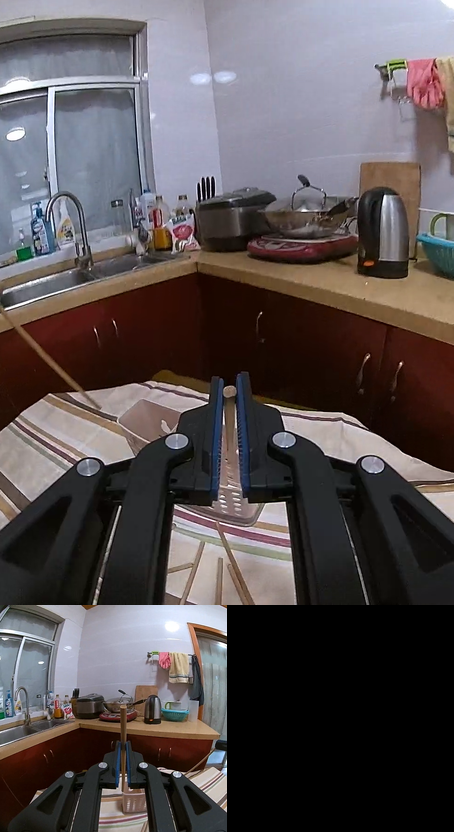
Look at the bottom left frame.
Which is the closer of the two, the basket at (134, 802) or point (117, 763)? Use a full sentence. For the basket at (134, 802) versus point (117, 763), closer to the camera is point (117, 763).
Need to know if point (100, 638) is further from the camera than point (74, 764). yes
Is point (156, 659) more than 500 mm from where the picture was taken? yes
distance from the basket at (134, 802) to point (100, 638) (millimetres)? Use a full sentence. The basket at (134, 802) and point (100, 638) are 1819 mm apart.
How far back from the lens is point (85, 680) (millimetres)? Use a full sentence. Point (85, 680) has a depth from the camera of 1506 mm.
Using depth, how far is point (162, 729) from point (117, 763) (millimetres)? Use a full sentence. The 3D distance between point (162, 729) and point (117, 763) comes to 692 mm.
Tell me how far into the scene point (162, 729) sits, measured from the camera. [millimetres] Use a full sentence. From the look of it, point (162, 729) is 687 mm from the camera.
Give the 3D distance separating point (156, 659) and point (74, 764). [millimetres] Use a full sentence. Measured point to point, point (156, 659) and point (74, 764) are 1378 mm apart.
